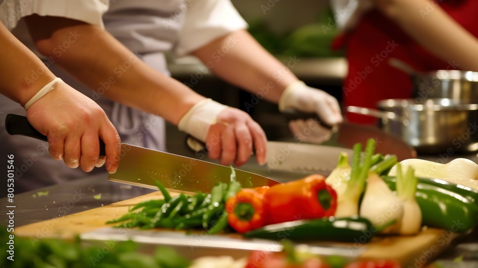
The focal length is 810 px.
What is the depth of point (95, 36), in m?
1.223
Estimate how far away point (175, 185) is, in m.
1.109
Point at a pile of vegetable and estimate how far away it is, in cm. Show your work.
Position in the image: (184, 210)
Opposite edges: (106, 222), (240, 188)
Apparent size = sqrt((240 - 106)^2 + (222 - 188)^2) = 138 px
True size: about 16.4 cm
Depth = focal length * true size / apparent size = 810 * 16.4 / 138 = 96.3 cm
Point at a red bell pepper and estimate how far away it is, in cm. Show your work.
Position in the image: (300, 200)
Opposite edges: (266, 206), (336, 194)
Apparent size = sqrt((336 - 266)^2 + (206 - 194)^2) = 71 px
True size: about 8.3 cm
Depth = focal length * true size / apparent size = 810 * 8.3 / 71 = 94.7 cm
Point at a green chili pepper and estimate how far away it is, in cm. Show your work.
Position in the image: (319, 230)
Opposite edges: (244, 234), (375, 228)
Apparent size = sqrt((375 - 244)^2 + (234 - 228)^2) = 131 px
True size: about 14.0 cm
Depth = focal length * true size / apparent size = 810 * 14.0 / 131 = 86.6 cm
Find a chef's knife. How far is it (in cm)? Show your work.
Position in the image: (156, 166)
Opposite edges: (7, 131), (275, 183)
Apparent size = sqrt((275 - 7)^2 + (183 - 131)^2) = 273 px
True size: about 37.0 cm
Depth = focal length * true size / apparent size = 810 * 37.0 / 273 = 109.8 cm
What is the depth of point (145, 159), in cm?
109.6
